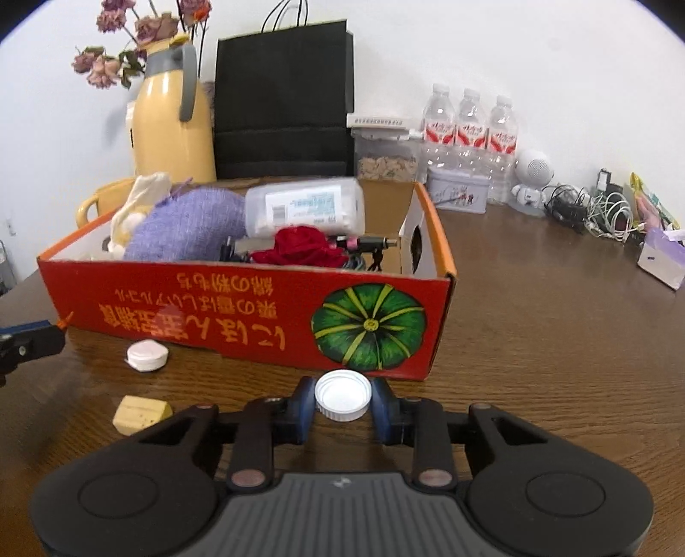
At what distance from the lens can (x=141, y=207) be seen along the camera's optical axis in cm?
22.1

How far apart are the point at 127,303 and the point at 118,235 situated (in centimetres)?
8.4

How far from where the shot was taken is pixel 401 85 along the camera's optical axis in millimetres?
497

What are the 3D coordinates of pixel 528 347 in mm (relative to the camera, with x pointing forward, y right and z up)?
(207, 138, -28)

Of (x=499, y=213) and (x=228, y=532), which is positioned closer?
(x=228, y=532)

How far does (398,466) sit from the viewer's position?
0.14m

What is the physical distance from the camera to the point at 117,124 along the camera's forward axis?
58.6 centimetres

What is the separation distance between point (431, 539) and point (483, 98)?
2.223 ft

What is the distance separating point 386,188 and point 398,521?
1.100 feet

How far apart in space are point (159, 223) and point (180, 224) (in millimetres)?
18

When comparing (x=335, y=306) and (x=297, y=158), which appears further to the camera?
(x=297, y=158)

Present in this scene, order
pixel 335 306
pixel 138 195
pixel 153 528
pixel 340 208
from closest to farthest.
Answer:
pixel 153 528, pixel 335 306, pixel 340 208, pixel 138 195

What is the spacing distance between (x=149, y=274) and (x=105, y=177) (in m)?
0.86

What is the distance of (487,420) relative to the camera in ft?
0.26

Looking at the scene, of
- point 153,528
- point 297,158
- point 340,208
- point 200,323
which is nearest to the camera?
point 153,528

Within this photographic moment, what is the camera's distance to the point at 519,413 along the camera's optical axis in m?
0.16

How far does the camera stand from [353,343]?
0.17 meters

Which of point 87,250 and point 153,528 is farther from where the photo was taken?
point 87,250

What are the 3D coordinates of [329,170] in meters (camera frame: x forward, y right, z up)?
(0.508, -0.024, 0.236)

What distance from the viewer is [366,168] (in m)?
0.49

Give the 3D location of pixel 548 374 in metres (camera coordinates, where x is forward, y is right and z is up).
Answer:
(0.184, 0.142, -0.045)

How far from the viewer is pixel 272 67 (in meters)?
0.42

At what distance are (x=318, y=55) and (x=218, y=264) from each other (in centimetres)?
46.5
